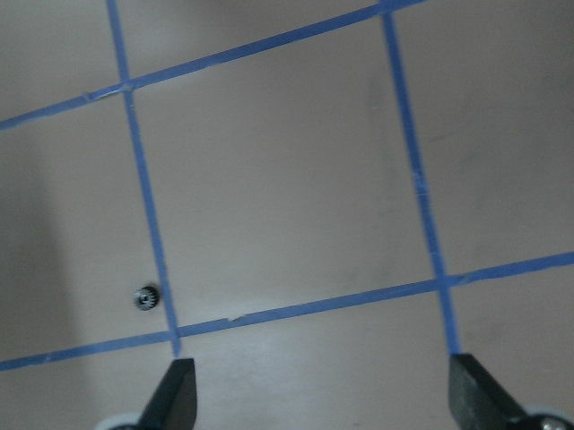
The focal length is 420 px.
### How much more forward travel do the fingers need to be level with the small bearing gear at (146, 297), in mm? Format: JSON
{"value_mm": 230}

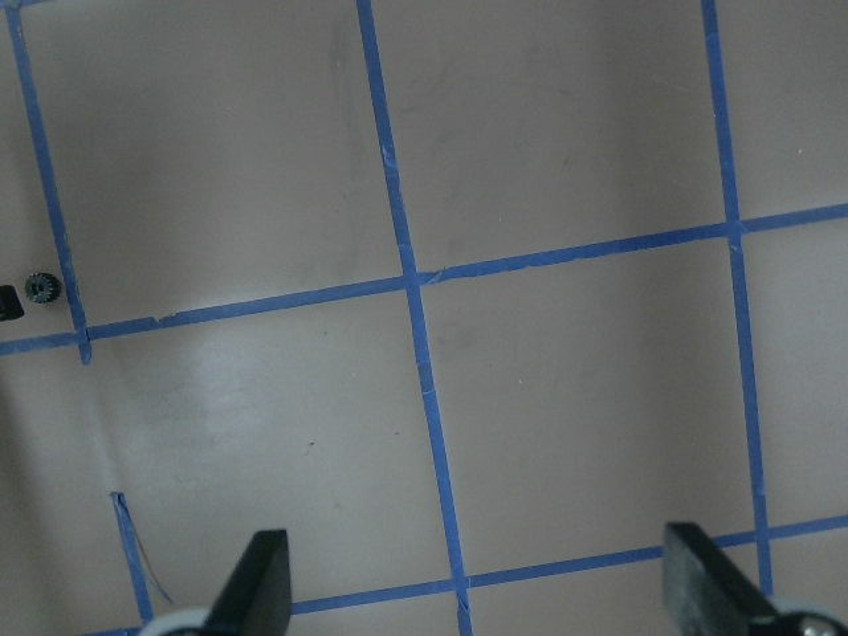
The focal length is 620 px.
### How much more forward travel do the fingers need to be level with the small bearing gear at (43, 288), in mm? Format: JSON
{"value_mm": 290}

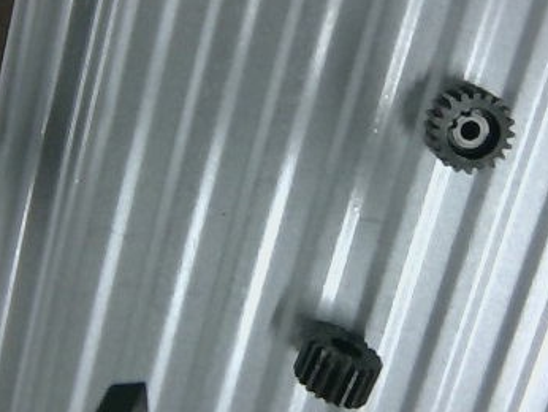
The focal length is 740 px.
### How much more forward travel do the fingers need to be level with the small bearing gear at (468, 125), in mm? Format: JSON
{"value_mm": 35}

